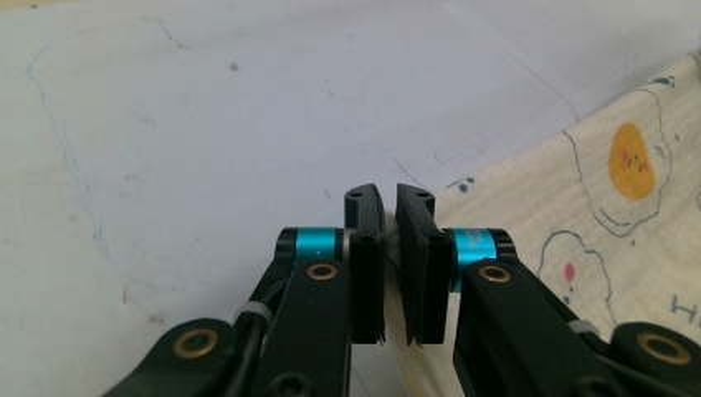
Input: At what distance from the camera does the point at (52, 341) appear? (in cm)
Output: That's 11.9 cm.
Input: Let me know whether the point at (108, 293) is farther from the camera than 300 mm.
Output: no
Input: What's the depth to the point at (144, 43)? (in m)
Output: The point at (144, 43) sits about 0.208 m away.
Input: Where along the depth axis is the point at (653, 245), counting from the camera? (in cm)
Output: Its depth is about 19.4 cm.
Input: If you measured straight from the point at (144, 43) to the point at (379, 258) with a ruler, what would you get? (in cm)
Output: My estimate is 20.9 cm.
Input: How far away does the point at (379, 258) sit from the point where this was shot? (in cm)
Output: 7.9 cm, roughly.
